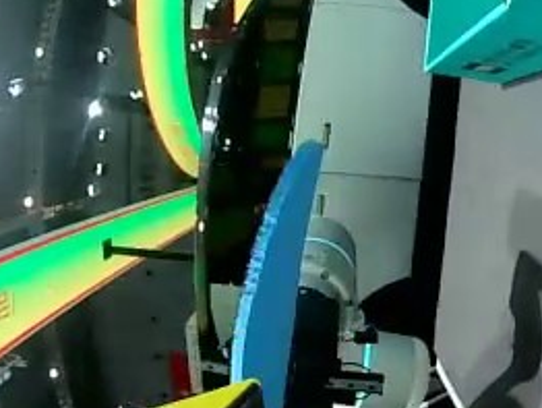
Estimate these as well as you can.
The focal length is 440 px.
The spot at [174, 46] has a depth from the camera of 5.35 metres.
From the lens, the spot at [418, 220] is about 2.60 metres away.
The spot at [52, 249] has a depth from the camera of 5.52 metres.
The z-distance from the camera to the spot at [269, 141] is 2.81 metres.
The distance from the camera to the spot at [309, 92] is 2.61 metres.
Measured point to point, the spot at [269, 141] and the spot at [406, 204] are 0.95 metres apart.
